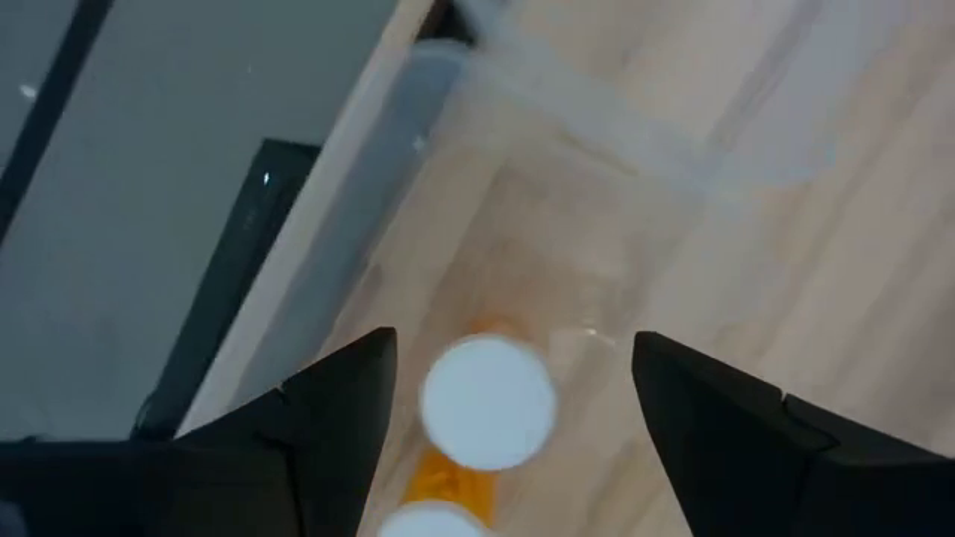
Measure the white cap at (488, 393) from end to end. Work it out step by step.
Actual size ≈ 4.3 cm
Edges: (488, 336), (488, 470)
Size in the image = 470 − 336 = 134 px
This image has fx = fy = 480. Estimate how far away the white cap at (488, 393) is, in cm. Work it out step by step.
Depth = focal length × actual size ÷ size in the image = 480 × 4.3 ÷ 134 = 15.4 cm
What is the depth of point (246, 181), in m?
0.224
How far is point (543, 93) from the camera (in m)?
0.215
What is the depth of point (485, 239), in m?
0.222
